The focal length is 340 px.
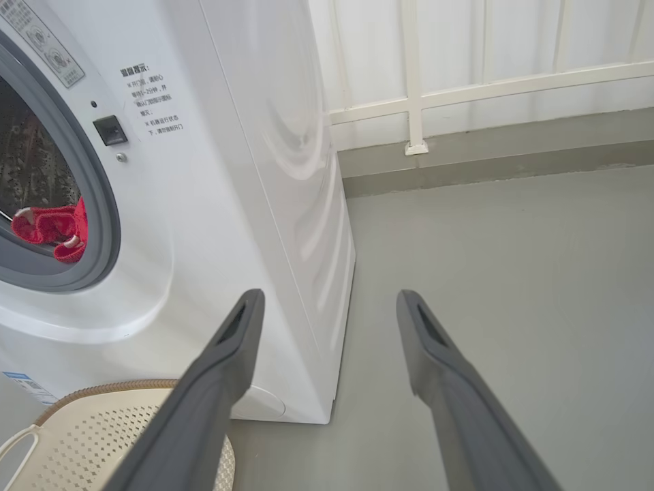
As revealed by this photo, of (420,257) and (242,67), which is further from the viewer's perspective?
(420,257)

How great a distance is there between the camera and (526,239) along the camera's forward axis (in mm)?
705

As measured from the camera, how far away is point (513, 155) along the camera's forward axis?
88.3 centimetres

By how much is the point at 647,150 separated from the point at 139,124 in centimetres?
109.6

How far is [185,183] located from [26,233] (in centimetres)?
34.3

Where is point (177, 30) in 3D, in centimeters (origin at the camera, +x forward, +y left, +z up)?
(20.2, 9.3, 13.3)

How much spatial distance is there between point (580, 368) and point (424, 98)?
75.7cm

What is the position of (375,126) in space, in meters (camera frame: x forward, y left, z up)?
(1.046, -0.148, 0.371)

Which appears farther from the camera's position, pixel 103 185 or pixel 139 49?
pixel 103 185

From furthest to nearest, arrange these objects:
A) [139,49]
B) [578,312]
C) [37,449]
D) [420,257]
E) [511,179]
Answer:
[511,179] > [420,257] > [578,312] > [37,449] > [139,49]

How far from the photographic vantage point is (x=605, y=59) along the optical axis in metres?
0.860

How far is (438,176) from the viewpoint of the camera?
0.946m

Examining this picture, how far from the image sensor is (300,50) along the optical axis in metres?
0.440

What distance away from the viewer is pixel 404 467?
0.419 m

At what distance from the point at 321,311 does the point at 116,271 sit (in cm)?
25.1

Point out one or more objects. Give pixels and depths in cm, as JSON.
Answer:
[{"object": "rail", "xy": [510, 86], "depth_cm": 92.0}]

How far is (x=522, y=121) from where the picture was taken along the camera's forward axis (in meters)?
1.028

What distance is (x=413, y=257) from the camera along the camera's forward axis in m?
0.741
